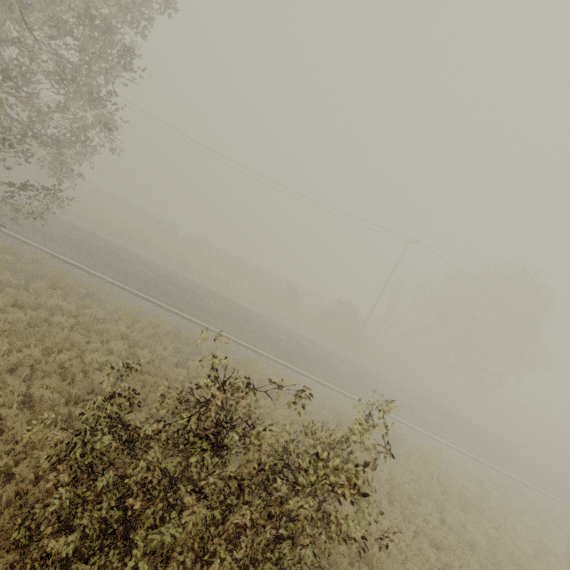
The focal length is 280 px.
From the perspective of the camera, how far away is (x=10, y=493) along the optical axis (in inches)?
208

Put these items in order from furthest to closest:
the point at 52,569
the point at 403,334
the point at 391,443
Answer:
the point at 403,334
the point at 391,443
the point at 52,569

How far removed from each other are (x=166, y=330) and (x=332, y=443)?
11.0 metres

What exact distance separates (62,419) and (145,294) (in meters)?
9.44

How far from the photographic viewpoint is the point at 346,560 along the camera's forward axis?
676cm

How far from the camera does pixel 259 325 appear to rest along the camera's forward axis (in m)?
20.1

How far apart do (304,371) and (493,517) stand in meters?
10.4

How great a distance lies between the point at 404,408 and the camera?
18.7 meters

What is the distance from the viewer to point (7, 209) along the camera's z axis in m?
17.8

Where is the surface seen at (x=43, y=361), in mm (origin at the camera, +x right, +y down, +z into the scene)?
(-7212, 2271, 8500)

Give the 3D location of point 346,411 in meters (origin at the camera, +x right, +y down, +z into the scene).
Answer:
(2.92, 6.04, 13.66)

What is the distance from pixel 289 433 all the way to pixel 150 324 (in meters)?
11.0

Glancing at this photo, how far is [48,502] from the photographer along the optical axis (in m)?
3.90

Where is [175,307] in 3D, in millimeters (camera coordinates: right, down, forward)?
(-6286, 1309, 16422)

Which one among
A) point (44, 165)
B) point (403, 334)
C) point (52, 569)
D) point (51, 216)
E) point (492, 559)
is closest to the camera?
point (52, 569)

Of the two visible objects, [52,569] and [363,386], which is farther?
[363,386]

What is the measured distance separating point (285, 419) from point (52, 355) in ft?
27.7

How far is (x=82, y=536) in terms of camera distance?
5207mm

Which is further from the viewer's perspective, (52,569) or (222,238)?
(222,238)

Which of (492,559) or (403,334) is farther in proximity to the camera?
(403,334)

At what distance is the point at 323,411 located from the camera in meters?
13.9

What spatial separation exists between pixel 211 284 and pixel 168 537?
71.4ft

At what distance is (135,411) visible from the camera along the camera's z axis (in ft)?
28.1
